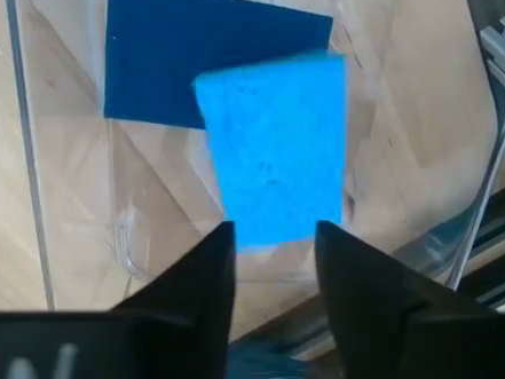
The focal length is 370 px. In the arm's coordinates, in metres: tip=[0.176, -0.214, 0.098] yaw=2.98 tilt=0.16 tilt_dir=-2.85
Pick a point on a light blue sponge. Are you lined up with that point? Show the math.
Light blue sponge: at (269, 155)
Where the gripper would land: (244, 174)
Error right in the image ≈ 0.012 m
Error up in the image ≈ 0.009 m
Image right, in the arm's axes = (cos(yaw), sin(yaw)) = (cos(2.98), sin(2.98)) = (-0.987, 0.161)
Image up, in the arm's axes = (-sin(yaw), cos(yaw)) = (-0.161, -0.987)
Move = error right × image right + error up × image up = 0.012 × (-0.987, 0.161) + 0.009 × (-0.161, -0.987) = (-0.013, -0.007) m
Goal = tip + move = (0.176, -0.214) + (-0.013, -0.007) = (0.163, -0.221) m
Distance to move = √((-0.013)² + (-0.007)²) = 0.015 m
Lined up (within 0.02 m)? 0.015 < 0.02, so yes
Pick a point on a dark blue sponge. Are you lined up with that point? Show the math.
Dark blue sponge: at (172, 60)
Where the gripper would land: (244, 174)
Error right in the image ≈ -0.033 m
Error up in the image ≈ 0.052 m
Image right, in the arm's axes = (cos(yaw), sin(yaw)) = (cos(2.98), sin(2.98)) = (-0.987, 0.161)
Image up, in the arm's axes = (-sin(yaw), cos(yaw)) = (-0.161, -0.987)
Move = error right × image right + error up × image up = -0.033 × (-0.987, 0.161) + 0.052 × (-0.161, -0.987) = (0.024, -0.057) m
Goal = tip + move = (0.176, -0.214) + (0.024, -0.057) = (0.200, -0.271) m
Distance to move = √(0.024² + (-0.057)²) = 0.062 m
Lined up (within 0.02 m)? 0.062 ≥ 0.02, so no
